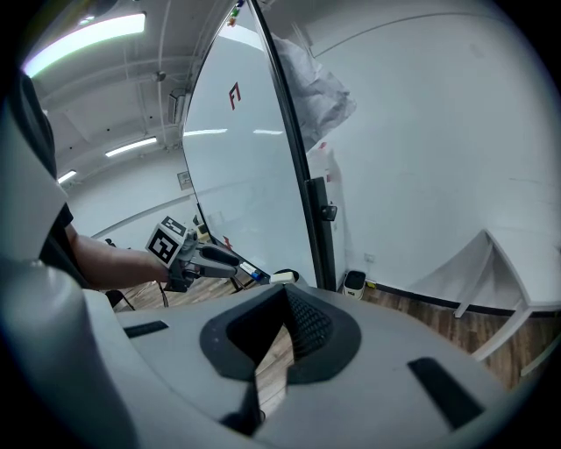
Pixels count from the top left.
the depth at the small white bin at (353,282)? The depth is 105.8 centimeters.
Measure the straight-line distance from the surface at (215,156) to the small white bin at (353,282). They're about 135.3 centimeters apart.
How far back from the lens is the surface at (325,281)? Roughly 25.0 centimeters from the viewpoint.
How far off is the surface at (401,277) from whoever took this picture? That's 86.2 centimeters.
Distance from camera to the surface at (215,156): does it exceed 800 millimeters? no
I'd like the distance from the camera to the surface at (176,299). That's 162.1 centimeters.
